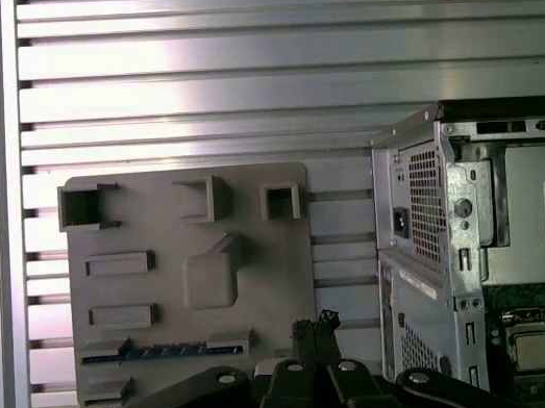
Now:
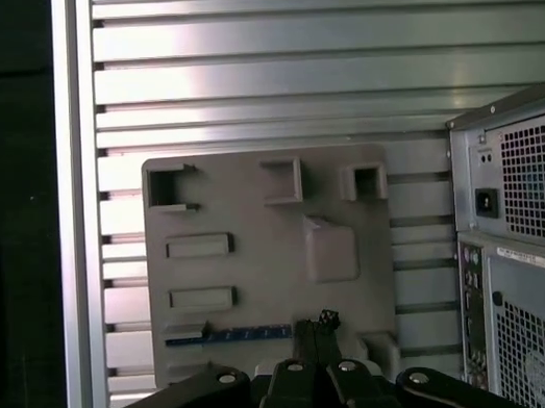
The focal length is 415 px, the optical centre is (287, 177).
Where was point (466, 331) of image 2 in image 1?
[384, 349]
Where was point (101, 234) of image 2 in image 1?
[26, 251]
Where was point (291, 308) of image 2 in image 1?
[211, 325]
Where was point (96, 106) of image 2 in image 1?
[21, 124]
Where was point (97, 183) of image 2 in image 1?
[22, 201]
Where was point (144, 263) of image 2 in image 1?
[67, 281]
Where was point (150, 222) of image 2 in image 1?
[72, 240]
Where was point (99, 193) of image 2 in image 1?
[24, 210]
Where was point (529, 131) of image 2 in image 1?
[425, 155]
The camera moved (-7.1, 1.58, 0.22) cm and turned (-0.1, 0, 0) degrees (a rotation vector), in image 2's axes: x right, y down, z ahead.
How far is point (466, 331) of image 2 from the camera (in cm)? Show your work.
In image 1: (384, 349)
Lens distortion: small
Corrected for the turn = (384, 349) rotated by (0.1, 0, 0) degrees = (384, 348)
Disparity in x = 384 − 466 = -82 px
Pixels from centre = 384 − 287 = 97 px
Depth = (focal length × move right − pixels from centre × move ahead) / disparity = (415 × (-7.1) − 97 × 0.22) / (-82) = (-2946.5 − 21.34) / (-82) = -2967.84 / (-82) = 36.2 cm
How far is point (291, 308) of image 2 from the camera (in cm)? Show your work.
In image 1: (211, 325)
Lens distortion: small
Corrected for the turn = (211, 325) rotated by (0.1, 0, 0) degrees = (211, 324)
Disparity in x = 211 − 291 = -80 px
Pixels from centre = 211 − 287 = -76 px
Depth = (focal length × move right − pixels from centre × move ahead) / disparity = (415 × (-7.1) − (-76) × 0.22) / (-80) = (-2946.5 − (-16.72)) / (-80) = -2929.78 / (-80) = 36.6 cm
